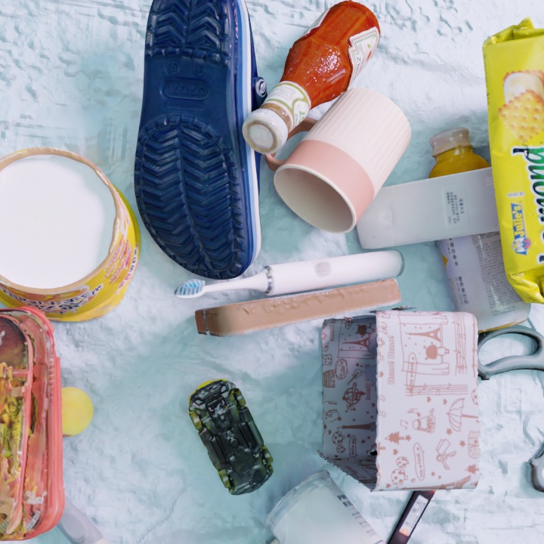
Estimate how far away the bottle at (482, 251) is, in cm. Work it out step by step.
Endpoints: (441, 131), (498, 329)
True size ≈ 19.3 cm
Apparent size = √((498 - 441)² + (329 - 131)²) = 206 px
Focal length ≈ 690 px
Distance from the camera = focal length × true size / apparent size = 690 × 19.3 / 206 = 64.6 cm
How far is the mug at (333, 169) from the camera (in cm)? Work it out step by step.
Endpoints: (395, 103), (298, 216)
True size ≈ 13.3 cm
Apparent size = √((395 - 298)² + (216 - 103)²) = 149 px
Distance from the camera = focal length × true size / apparent size = 690 × 13.3 / 149 = 61.6 cm
